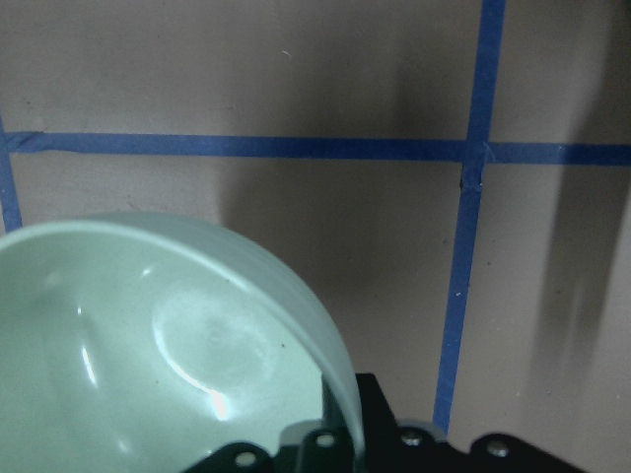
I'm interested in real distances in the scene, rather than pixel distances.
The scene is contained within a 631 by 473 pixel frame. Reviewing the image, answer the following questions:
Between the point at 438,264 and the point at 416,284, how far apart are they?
0.051 ft

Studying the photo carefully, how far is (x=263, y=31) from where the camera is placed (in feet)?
0.671

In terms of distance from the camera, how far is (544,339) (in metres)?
0.245

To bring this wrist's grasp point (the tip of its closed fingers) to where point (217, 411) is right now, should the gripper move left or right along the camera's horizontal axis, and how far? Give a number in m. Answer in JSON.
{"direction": "left", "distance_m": 0.055}

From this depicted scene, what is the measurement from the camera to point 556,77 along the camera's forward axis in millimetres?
202

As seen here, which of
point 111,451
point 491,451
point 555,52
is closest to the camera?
point 491,451

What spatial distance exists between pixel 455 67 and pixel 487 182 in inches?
2.21

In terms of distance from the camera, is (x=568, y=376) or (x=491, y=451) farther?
(x=568, y=376)

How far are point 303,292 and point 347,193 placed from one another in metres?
0.088

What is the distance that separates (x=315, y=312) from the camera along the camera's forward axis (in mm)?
142

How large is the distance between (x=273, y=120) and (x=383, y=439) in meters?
0.152

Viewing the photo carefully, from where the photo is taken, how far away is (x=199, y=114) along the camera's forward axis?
0.218 m

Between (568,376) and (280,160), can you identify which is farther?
(568,376)

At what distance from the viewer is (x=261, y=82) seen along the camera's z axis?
0.694 ft

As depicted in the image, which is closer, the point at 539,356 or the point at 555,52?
the point at 555,52

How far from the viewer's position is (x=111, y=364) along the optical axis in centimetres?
18.3

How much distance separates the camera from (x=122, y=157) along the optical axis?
0.228 meters

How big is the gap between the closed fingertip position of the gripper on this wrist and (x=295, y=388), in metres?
0.032

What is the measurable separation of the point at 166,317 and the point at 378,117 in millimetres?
130

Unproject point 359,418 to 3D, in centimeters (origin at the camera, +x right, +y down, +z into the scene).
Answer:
(1.0, 4.8, 11.9)

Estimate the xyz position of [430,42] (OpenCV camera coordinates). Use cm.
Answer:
(4.8, -8.4, 20.1)

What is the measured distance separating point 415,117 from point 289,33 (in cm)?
6.9

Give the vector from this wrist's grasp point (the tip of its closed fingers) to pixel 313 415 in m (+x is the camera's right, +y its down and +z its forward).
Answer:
(-0.014, 0.011, 0.017)

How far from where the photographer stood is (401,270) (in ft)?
0.778

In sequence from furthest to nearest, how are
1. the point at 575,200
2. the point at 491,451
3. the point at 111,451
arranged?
the point at 575,200 → the point at 111,451 → the point at 491,451

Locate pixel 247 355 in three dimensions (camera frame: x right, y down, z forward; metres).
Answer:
(-0.031, 0.052, 0.192)

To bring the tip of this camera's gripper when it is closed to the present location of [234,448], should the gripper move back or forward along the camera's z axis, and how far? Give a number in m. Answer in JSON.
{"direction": "back", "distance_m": 0.054}
